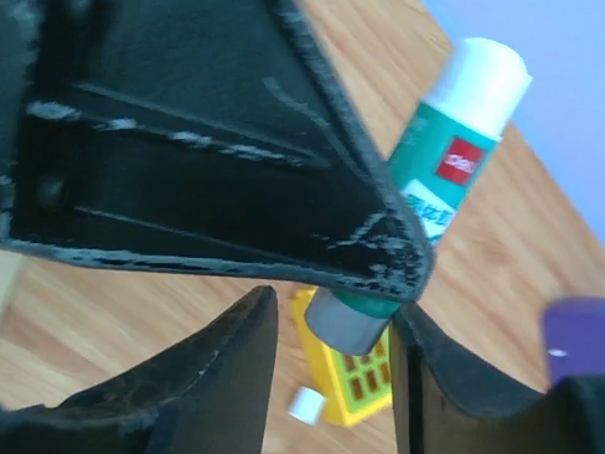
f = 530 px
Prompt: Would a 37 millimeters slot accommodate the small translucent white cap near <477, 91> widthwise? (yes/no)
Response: yes

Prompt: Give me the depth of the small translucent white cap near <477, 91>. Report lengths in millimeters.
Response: About 105 millimeters from the camera.

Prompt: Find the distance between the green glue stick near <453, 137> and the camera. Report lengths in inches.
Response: Looks like 4 inches.

